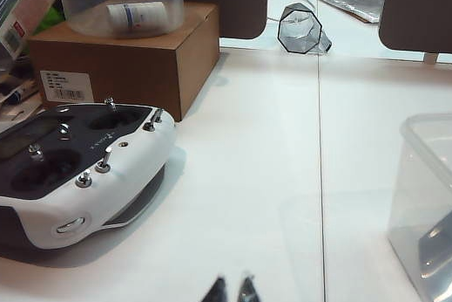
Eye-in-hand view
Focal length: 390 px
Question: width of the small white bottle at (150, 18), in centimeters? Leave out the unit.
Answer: 3.5

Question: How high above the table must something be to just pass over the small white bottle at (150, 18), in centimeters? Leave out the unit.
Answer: 12.4

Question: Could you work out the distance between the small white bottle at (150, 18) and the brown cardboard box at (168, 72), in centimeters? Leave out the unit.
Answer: 7.3

